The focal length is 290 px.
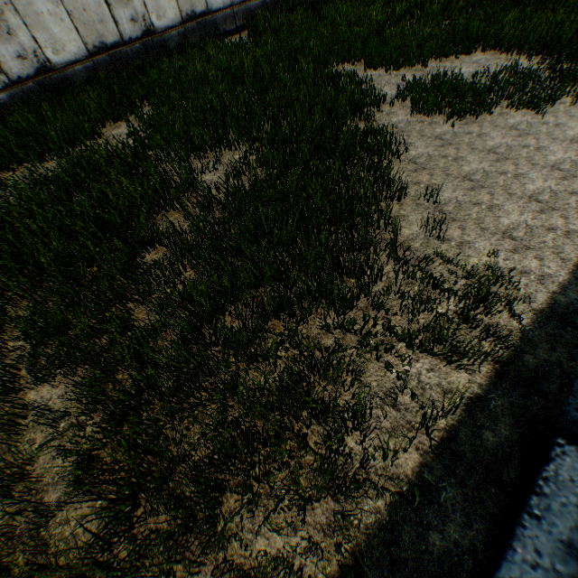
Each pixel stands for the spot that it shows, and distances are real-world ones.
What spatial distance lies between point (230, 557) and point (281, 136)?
652 centimetres

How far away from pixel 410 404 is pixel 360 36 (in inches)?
451

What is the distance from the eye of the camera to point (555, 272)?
365cm

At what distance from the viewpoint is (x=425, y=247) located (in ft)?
13.6

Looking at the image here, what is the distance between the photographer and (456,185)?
16.0 feet

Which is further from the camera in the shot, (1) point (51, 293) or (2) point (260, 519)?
(1) point (51, 293)

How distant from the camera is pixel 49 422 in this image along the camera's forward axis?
3.03m

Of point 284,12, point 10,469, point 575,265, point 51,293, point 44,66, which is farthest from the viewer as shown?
point 284,12

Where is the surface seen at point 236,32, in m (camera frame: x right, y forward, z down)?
(-2.33, 12.74, -11.33)

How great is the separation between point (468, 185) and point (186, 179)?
506 cm

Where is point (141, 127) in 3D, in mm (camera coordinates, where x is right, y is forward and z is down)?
(-3984, 7797, -4349)

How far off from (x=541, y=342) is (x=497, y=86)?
6372 mm

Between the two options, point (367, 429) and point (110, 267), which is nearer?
point (367, 429)

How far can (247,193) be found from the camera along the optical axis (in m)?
5.06

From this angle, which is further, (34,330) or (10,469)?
(34,330)

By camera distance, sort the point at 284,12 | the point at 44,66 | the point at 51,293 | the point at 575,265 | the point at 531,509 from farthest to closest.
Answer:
the point at 284,12 → the point at 44,66 → the point at 51,293 → the point at 575,265 → the point at 531,509

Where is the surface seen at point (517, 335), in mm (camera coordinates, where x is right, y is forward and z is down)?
(2548, 3229, 520)

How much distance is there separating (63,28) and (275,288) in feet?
37.4

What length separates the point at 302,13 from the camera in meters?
11.6

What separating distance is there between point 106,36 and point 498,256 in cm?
1303

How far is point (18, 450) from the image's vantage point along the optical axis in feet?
9.53

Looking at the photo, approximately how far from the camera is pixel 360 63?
8.72 meters

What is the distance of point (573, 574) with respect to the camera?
6.40 feet
